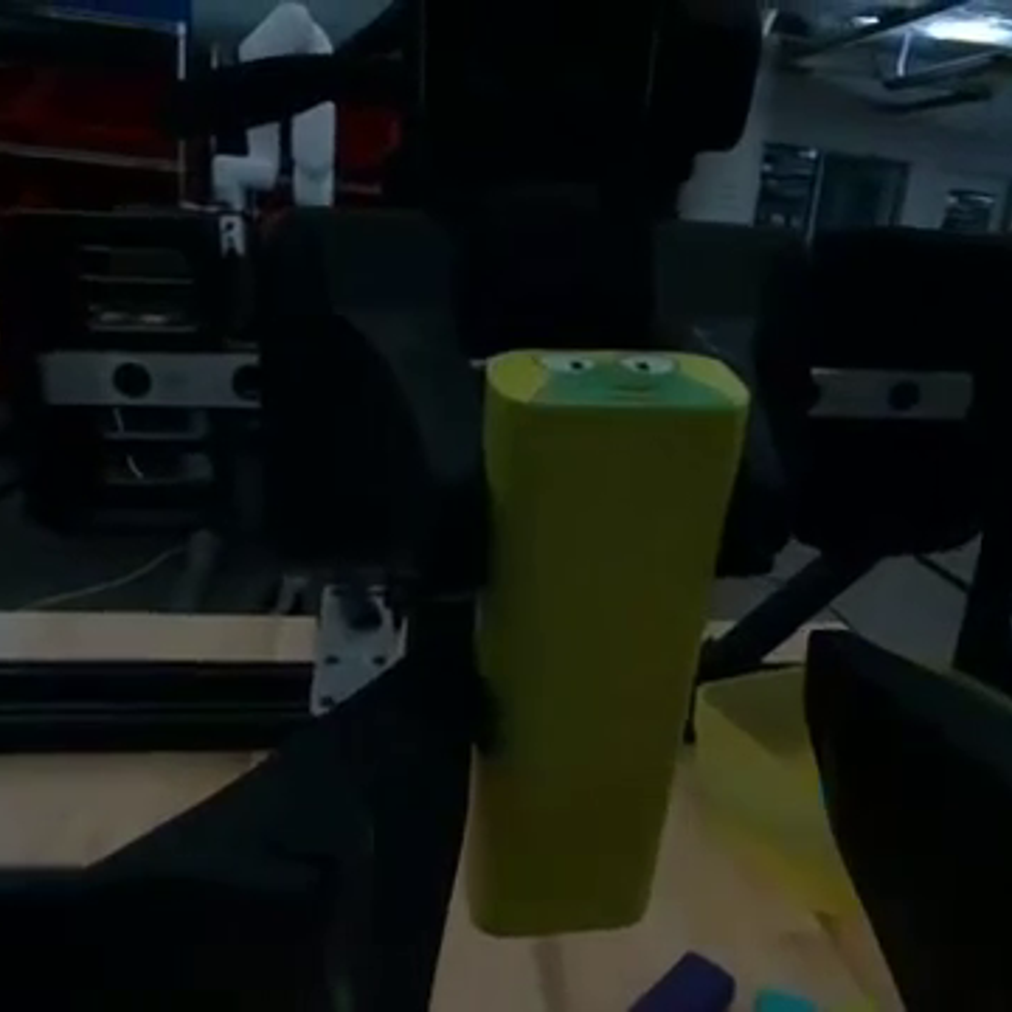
Operator: Verify: width of the yellow-green block located at [614, 423] > 0.06 meters?
A: No B: Yes
Robot: A
Operator: What distance is the yellow-green block located at [614, 423] from the camera at?
A: 0.021 meters B: 0.089 meters C: 0.034 meters D: 0.055 meters
Robot: B
